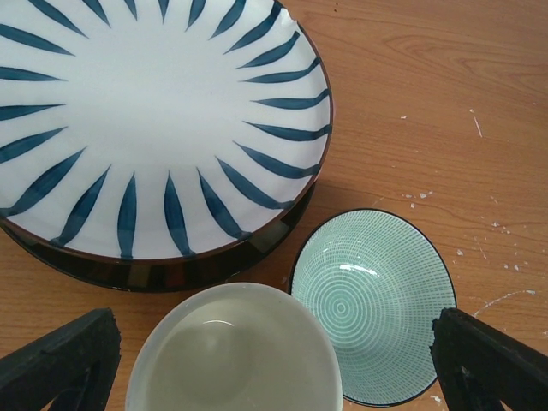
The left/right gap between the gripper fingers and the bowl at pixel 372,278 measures 7.1 centimetres right.
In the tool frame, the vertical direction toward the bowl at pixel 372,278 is down.
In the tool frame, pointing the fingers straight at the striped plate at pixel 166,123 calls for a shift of 6.1 centimetres left and 3.5 centimetres up.
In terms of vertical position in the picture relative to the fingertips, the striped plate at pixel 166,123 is further up.
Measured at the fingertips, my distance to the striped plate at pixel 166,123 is 13.7 centimetres.
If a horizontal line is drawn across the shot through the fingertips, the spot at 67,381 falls below it.
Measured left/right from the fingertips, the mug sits 2.2 centimetres left.
